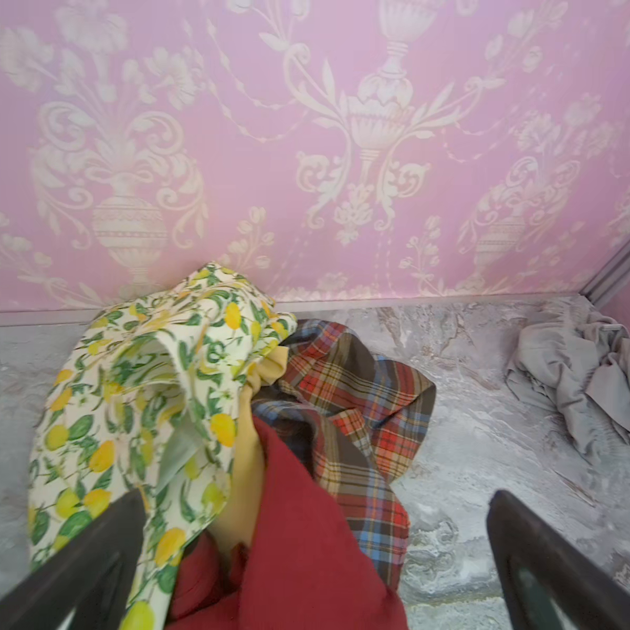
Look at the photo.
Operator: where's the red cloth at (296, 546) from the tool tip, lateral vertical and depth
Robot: 1.0 centimeters to the left, 12.5 centimeters down, 6.8 centimeters forward.
